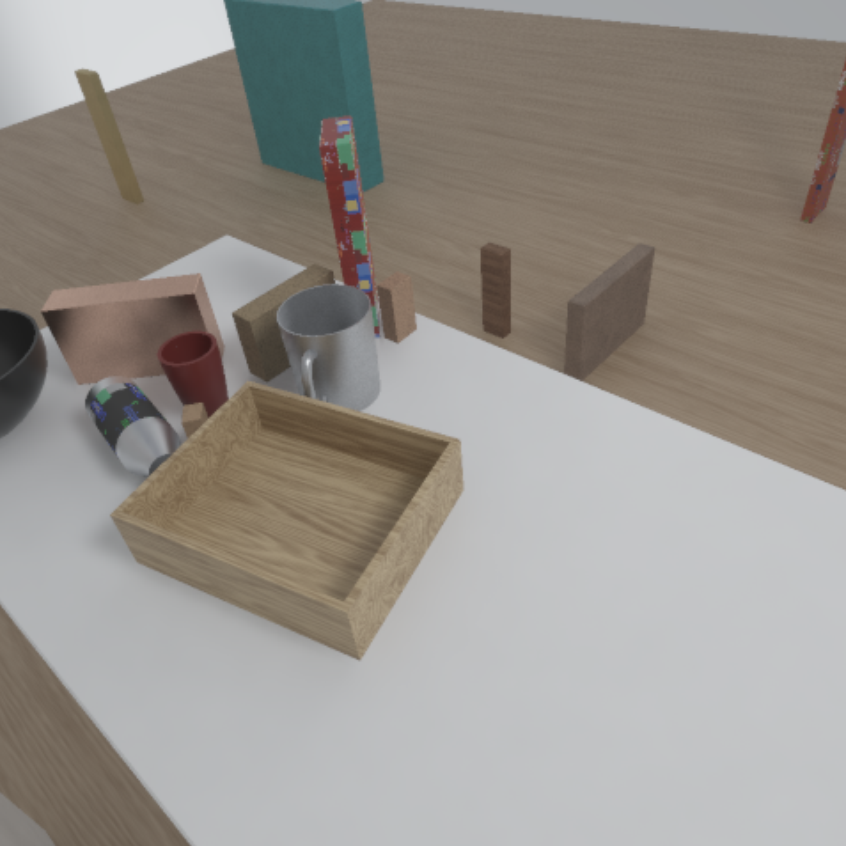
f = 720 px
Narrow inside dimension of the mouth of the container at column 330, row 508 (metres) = 0.165
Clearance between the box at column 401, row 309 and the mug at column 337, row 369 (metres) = 0.051
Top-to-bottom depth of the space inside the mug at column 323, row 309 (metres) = 0.091
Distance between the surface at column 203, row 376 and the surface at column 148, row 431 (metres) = 0.077
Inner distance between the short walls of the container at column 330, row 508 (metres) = 0.204
